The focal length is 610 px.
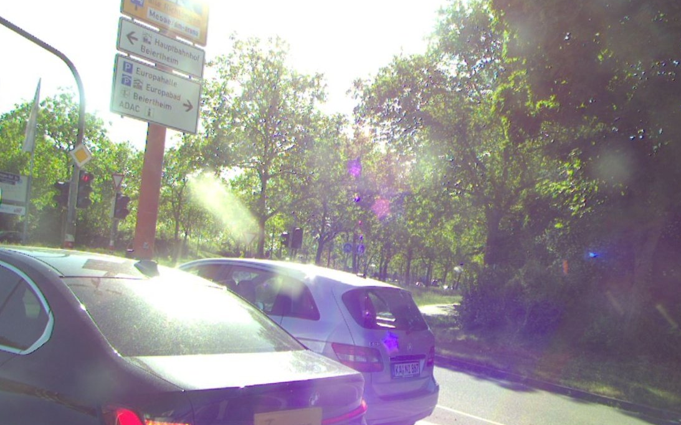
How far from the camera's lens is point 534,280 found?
16507mm

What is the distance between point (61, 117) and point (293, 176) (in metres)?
16.0

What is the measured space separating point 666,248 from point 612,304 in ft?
7.17

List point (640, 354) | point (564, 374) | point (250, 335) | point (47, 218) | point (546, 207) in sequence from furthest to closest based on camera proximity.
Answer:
point (47, 218) > point (546, 207) > point (640, 354) > point (564, 374) > point (250, 335)

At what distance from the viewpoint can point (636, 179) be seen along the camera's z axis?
11874mm

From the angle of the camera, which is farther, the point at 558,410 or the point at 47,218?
the point at 47,218

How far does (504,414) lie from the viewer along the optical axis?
827 centimetres

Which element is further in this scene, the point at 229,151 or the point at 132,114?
the point at 229,151

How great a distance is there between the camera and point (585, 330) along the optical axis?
48.6ft

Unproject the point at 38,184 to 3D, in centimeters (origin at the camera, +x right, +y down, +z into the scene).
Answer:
(-1906, -162, 4005)

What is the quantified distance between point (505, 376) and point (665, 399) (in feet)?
9.54

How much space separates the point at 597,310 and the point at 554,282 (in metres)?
1.27

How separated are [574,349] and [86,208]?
11619mm

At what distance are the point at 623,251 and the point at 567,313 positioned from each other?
229cm

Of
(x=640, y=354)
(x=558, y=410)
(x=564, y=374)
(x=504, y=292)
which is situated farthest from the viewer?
(x=504, y=292)

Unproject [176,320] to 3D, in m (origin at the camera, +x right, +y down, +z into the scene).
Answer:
(-0.79, 0.50, 2.96)

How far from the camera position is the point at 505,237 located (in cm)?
3234

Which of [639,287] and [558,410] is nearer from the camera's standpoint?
[558,410]

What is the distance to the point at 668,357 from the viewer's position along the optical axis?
41.9 feet

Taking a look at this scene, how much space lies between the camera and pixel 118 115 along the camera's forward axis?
512 inches

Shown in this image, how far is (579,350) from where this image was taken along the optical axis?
554 inches

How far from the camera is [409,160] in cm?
2921

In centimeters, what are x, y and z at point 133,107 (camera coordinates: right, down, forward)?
(-427, -204, 1318)
